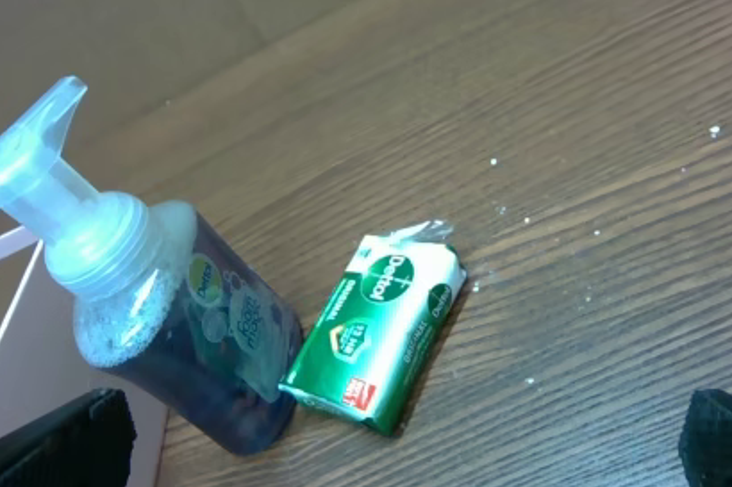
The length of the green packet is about 8.6 centimeters.
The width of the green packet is 5.2 centimeters.
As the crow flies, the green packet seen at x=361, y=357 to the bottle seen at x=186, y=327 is 7.3 centimeters.
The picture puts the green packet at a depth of 24.9 centimeters.
